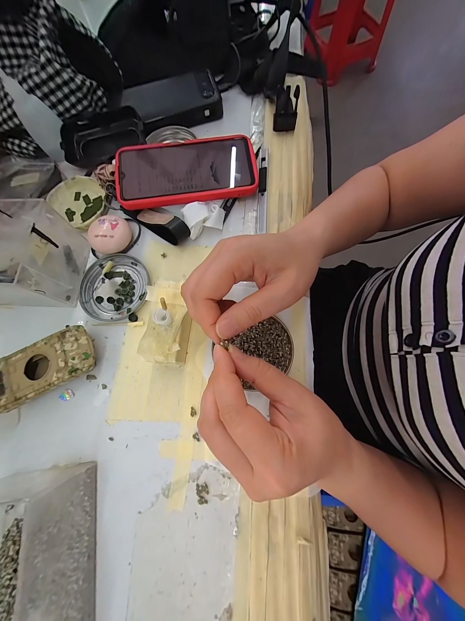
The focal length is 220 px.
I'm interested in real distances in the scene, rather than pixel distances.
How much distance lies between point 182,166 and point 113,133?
0.13 meters

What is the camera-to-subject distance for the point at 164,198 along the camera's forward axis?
0.26 m

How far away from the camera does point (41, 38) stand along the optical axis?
0.25 metres

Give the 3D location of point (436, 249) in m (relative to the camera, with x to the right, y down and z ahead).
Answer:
(0.180, -0.054, 0.194)

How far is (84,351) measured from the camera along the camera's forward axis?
21.8 cm

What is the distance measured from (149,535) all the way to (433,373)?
0.909 feet

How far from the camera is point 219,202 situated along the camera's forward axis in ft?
0.90

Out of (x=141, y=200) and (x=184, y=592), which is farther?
(x=141, y=200)

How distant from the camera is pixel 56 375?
209 mm

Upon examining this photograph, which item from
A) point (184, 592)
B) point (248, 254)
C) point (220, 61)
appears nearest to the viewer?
point (248, 254)

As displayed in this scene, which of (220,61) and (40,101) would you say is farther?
(220,61)

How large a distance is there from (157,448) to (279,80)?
0.49 meters

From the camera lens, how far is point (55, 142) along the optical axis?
290mm

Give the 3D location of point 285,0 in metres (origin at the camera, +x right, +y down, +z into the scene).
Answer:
(0.080, -0.461, 0.327)

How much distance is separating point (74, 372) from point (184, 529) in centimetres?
17.2

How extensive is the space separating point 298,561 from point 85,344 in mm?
263

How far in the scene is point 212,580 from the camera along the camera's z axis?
18.0cm

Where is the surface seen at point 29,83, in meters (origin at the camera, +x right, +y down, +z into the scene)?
(-0.243, -0.272, 0.264)

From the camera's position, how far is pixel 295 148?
29.4 centimetres

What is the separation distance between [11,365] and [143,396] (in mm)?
130

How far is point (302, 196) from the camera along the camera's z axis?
275 mm

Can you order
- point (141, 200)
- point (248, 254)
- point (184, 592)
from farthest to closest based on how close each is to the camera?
point (141, 200), point (184, 592), point (248, 254)

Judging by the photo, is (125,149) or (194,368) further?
(125,149)
